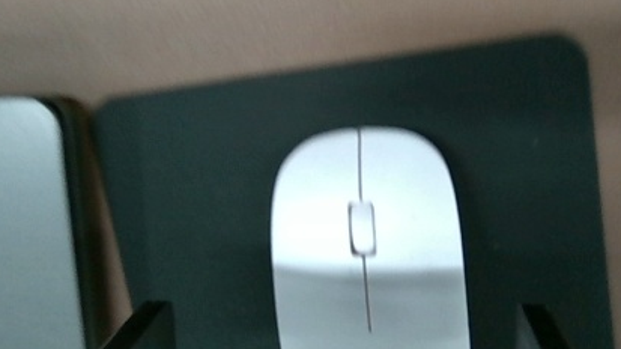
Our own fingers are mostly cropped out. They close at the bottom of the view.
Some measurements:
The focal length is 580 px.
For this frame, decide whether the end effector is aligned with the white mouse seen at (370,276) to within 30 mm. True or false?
true
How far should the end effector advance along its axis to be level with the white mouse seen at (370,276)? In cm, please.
About 0.8 cm along the axis.
